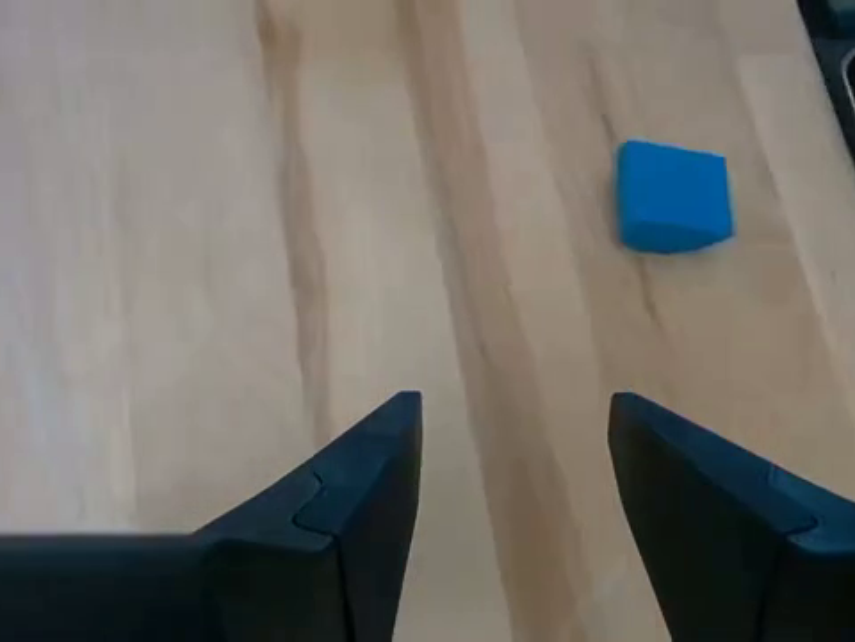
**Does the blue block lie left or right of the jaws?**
right

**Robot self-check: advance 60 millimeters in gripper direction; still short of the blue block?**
yes

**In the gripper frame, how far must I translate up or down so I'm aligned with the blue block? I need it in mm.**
31 up

